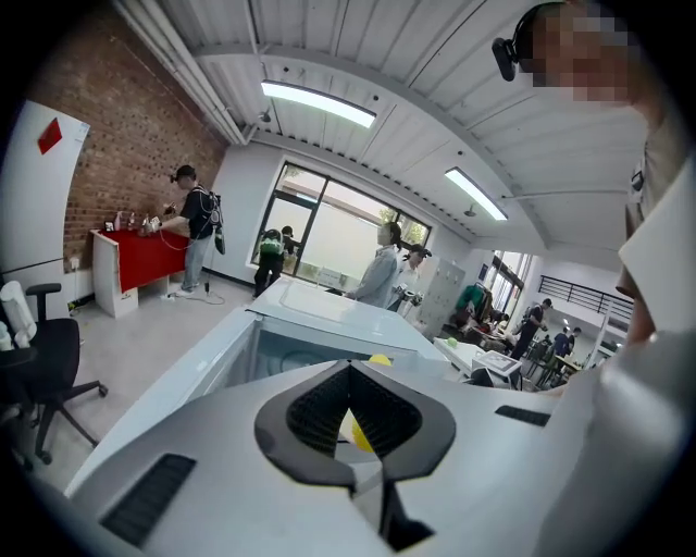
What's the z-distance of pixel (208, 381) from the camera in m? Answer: roughly 0.11 m
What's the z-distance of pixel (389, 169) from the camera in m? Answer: roughly 2.49 m
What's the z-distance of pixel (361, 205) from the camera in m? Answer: roughly 3.22 m
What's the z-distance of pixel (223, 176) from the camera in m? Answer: roughly 2.34 m
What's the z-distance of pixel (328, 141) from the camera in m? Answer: roughly 2.26 m
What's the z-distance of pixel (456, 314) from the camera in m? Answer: roughly 3.72 m
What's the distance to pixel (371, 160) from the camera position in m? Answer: roughly 2.43 m
